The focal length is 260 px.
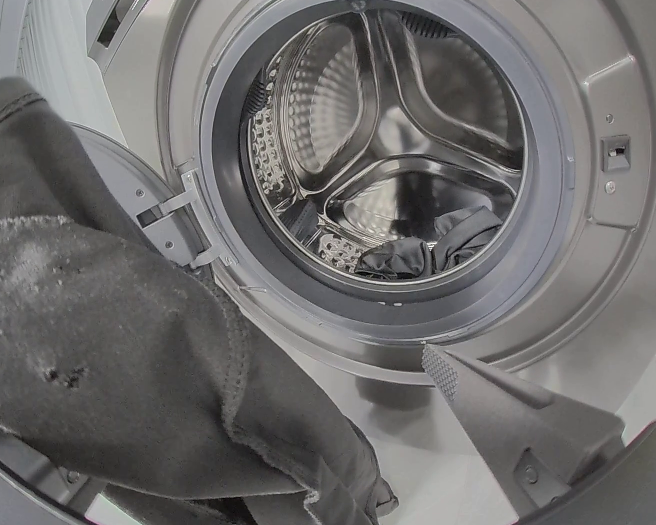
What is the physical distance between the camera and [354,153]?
457 millimetres

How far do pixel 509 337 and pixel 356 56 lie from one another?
46.0 cm

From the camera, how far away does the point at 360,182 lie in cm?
49.8

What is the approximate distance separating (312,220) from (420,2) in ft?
1.56

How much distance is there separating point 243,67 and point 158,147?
15.7 centimetres

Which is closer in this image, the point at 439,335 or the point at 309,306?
the point at 439,335

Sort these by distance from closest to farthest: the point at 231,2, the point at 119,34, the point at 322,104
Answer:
the point at 231,2
the point at 119,34
the point at 322,104

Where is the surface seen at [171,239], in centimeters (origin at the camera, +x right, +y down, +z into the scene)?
(-17.6, -2.2, 26.3)

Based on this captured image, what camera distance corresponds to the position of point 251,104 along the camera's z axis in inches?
9.31

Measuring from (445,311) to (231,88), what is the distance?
0.963 feet

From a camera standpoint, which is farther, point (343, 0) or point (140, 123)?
point (140, 123)

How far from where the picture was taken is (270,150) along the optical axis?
49.0 cm

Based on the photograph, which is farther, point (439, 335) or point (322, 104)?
point (322, 104)

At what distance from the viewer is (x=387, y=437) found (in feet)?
1.30

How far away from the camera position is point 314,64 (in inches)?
15.81

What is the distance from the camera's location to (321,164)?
519 mm

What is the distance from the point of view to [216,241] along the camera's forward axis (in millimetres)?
311

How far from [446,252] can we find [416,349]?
16.9 centimetres

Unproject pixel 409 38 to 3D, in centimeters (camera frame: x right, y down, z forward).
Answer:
(14.3, -34.8, 31.4)

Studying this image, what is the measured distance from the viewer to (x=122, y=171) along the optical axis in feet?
0.70

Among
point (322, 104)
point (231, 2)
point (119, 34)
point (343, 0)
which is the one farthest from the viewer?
point (322, 104)

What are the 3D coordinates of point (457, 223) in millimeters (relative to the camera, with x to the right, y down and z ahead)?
(215, -59, 407)

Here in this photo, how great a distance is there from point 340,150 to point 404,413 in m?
0.46
